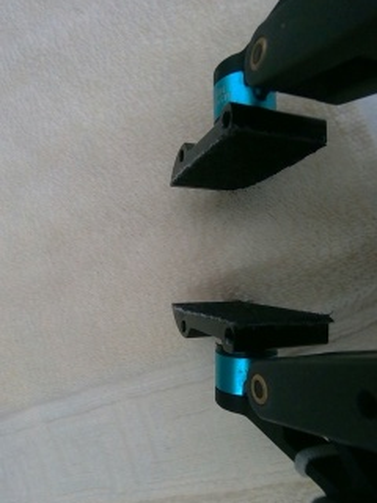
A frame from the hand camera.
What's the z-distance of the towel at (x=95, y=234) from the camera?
5.6 inches
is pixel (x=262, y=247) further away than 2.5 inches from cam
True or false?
True
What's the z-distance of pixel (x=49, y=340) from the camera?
6.0 inches
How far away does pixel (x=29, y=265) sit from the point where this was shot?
6.1 inches
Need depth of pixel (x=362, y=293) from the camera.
4.2 inches
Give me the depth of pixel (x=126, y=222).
5.4 inches
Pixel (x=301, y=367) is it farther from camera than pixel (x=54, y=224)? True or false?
False
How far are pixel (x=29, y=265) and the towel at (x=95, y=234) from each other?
1.5 inches
